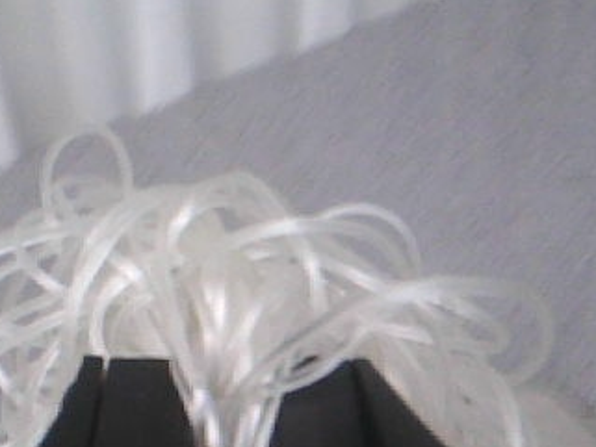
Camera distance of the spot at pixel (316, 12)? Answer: About 652mm.
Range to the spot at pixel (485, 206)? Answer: About 535mm.
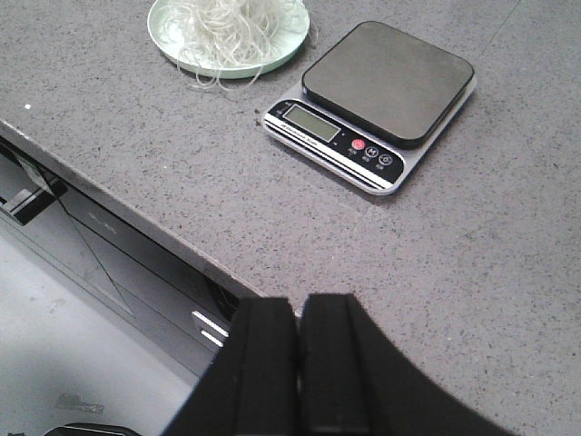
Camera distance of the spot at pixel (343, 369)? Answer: About 82mm.
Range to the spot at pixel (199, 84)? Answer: About 480mm.
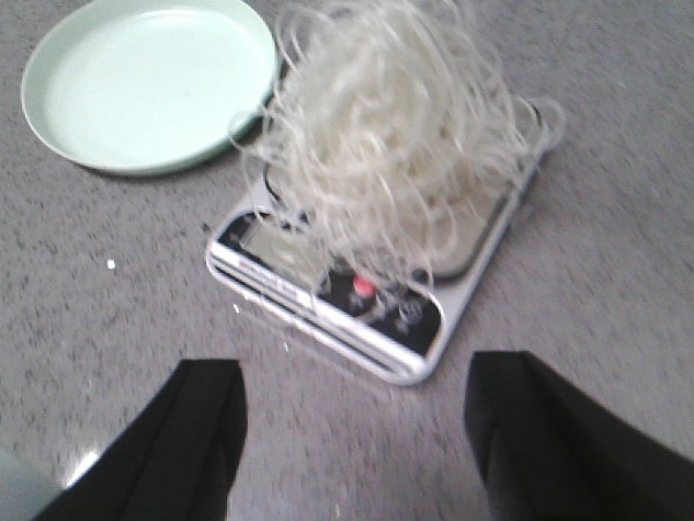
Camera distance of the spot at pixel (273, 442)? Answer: About 290mm.
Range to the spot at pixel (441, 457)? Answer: About 285mm.
